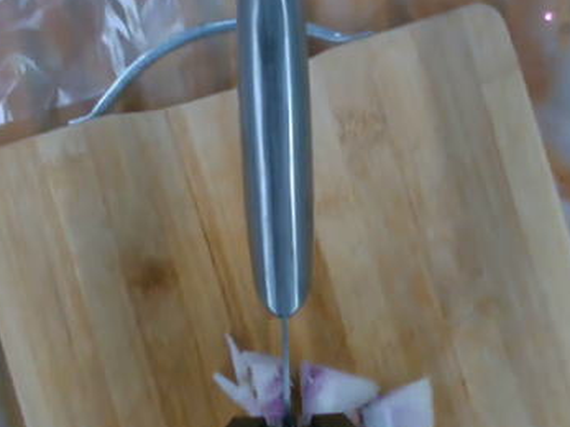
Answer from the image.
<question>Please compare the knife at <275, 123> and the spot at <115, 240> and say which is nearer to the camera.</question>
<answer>The knife at <275, 123>.</answer>
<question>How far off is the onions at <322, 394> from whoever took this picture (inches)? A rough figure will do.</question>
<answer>11 inches.</answer>
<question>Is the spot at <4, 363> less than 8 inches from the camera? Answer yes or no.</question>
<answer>No.</answer>
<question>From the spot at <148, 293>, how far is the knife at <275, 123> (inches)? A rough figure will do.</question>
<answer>7 inches.</answer>
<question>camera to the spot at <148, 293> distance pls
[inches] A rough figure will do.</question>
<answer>12 inches.</answer>
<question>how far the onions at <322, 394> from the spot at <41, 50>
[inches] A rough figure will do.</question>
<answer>7 inches.</answer>
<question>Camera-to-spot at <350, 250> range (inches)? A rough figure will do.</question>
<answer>12 inches.</answer>
